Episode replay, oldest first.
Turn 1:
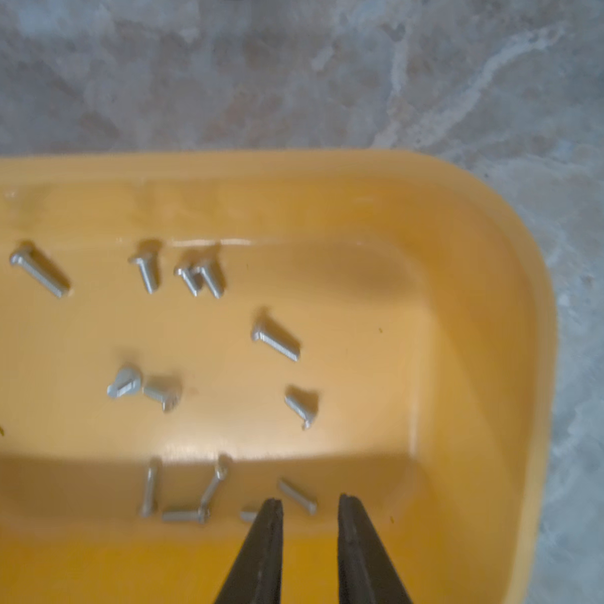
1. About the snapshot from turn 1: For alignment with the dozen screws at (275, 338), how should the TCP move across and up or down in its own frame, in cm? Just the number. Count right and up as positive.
-1.8, 1.0
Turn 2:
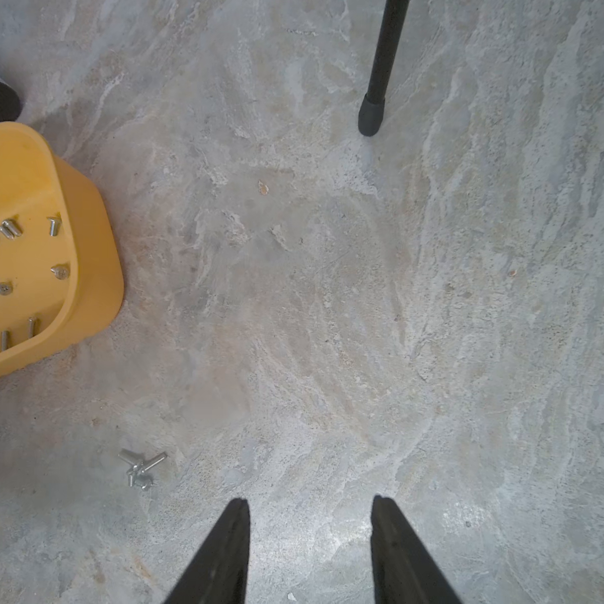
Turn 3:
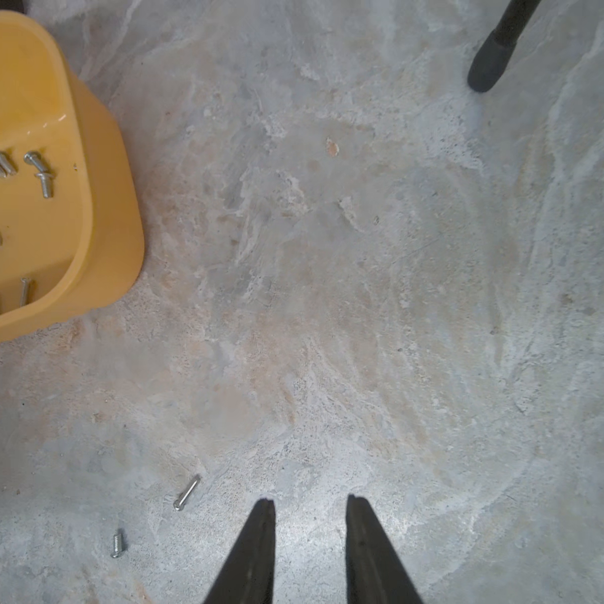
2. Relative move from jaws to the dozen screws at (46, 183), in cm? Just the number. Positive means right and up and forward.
-20.1, 5.9, 20.6
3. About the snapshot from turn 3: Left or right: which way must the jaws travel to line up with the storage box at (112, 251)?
left
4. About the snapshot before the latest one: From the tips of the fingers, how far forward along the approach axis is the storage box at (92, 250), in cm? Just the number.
19.3
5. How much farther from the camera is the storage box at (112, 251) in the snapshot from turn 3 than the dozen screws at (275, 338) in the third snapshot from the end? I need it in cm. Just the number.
4.5
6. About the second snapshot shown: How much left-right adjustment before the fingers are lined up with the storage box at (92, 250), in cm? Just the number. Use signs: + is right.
-17.1
